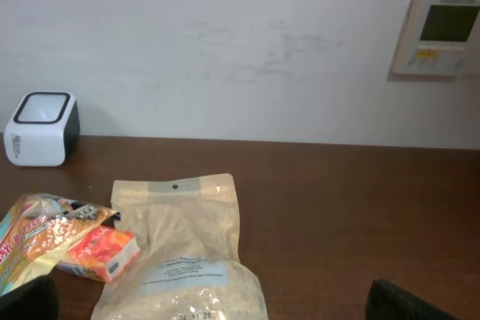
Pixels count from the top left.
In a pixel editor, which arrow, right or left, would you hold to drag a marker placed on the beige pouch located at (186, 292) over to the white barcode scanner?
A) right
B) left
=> B)
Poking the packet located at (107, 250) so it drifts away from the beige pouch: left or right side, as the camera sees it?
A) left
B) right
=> B)
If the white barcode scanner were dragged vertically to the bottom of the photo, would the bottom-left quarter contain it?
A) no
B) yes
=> B)
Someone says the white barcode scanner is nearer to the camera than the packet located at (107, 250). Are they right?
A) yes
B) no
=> B)
